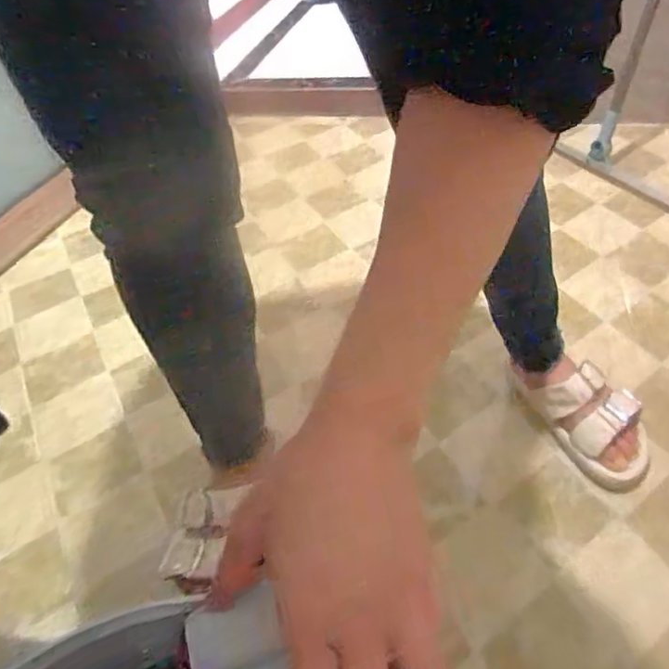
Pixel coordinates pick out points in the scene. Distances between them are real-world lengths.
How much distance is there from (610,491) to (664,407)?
14.6 centimetres

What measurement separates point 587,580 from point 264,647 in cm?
42.7

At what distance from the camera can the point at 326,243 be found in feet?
3.693

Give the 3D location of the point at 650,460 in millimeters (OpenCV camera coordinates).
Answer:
(382, 148, 680)

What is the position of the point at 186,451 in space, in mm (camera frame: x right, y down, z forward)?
(-183, 146, 929)

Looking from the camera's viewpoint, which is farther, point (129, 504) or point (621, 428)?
point (129, 504)

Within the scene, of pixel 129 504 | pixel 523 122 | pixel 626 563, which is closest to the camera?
pixel 523 122

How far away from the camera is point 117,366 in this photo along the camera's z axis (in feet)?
3.177

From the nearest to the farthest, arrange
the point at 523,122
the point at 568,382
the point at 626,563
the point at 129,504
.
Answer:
the point at 523,122
the point at 626,563
the point at 568,382
the point at 129,504

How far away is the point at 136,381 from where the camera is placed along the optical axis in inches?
37.80

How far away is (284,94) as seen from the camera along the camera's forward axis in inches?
64.86

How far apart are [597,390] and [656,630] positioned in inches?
9.90

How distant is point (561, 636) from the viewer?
62.2cm

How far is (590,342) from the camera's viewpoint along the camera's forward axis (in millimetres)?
849

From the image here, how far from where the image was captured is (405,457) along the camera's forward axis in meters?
0.306

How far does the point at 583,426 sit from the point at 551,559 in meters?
0.156

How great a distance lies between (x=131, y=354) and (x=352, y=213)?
470 millimetres

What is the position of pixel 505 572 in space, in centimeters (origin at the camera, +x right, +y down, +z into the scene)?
(19.5, 25.0, 67.3)

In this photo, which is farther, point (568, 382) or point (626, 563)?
point (568, 382)

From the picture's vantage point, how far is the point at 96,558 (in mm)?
877

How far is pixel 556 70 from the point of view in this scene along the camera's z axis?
0.236m

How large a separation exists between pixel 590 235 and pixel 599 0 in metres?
0.840
